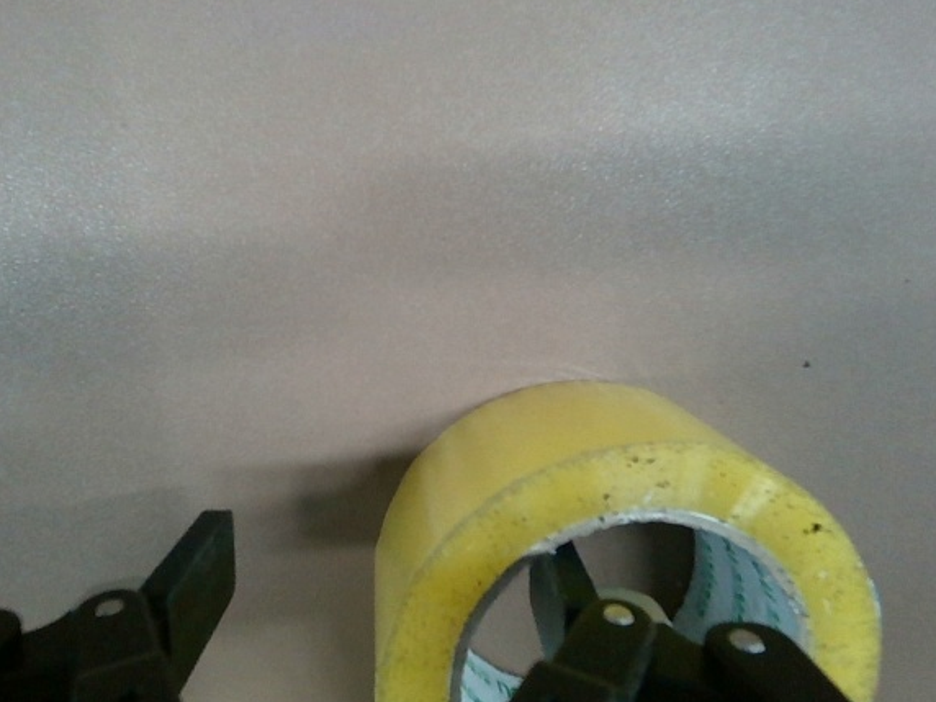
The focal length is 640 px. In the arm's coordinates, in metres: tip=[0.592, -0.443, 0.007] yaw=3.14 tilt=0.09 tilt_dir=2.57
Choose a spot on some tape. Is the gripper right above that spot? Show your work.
Tape: at (549, 465)
Where the gripper would land: (380, 561)
Gap right in the image ≈ 0.033 m
Gap up in the image ≈ 0.039 m
Image right, in the arm's axes = (cos(yaw), sin(yaw)) = (cos(3.14), sin(3.14)) = (-1.000, 0.002)
Image up, in the arm's axes = (-sin(yaw), cos(yaw)) = (-0.002, -1.000)
Move = gap right × image right + gap up × image up = 0.033 × (-1.000, 0.002) + 0.039 × (-0.002, -1.000) = (-0.033, -0.039) m
Goal = tip + move = (0.592, -0.443) + (-0.033, -0.039) = (0.559, -0.482) m
Distance to move = √((-0.033)² + (-0.039)²) = 0.051 m
Lined up (within 0.02 m)? 0.051 ≥ 0.02, so no
